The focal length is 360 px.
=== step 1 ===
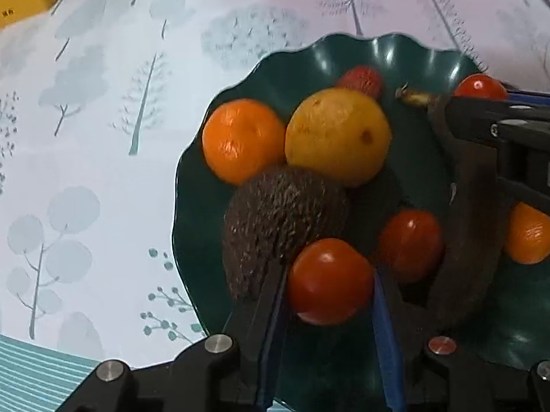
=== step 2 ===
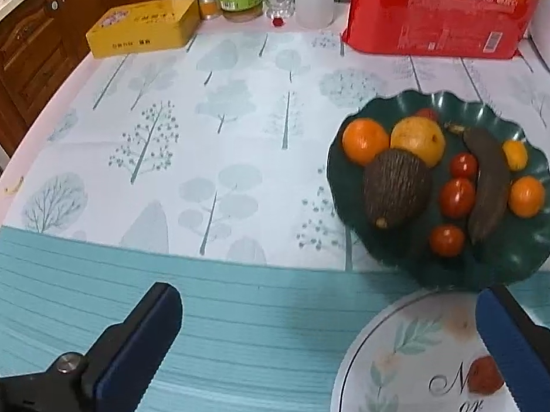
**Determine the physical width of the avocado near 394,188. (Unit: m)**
approximately 0.058m

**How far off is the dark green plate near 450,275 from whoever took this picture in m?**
approximately 0.277m

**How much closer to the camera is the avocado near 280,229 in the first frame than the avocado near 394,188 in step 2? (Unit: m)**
0.148m

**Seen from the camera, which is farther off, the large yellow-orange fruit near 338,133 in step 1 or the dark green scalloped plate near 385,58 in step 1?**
the dark green scalloped plate

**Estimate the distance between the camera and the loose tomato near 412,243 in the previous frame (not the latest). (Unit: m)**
approximately 0.163m

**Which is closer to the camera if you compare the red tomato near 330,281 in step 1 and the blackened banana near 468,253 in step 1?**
the red tomato

